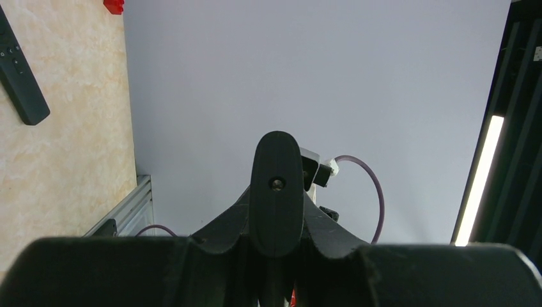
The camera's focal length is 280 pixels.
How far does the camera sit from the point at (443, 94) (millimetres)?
Maybe 741 mm.

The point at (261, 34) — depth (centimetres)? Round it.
68 cm from the camera.

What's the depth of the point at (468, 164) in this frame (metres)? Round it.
Somewhere near 0.81 m.

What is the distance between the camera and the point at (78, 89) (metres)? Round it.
About 0.46 m.

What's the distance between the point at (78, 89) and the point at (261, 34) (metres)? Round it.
I'd say 0.41 m.

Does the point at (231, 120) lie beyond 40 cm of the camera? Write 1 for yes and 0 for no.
1

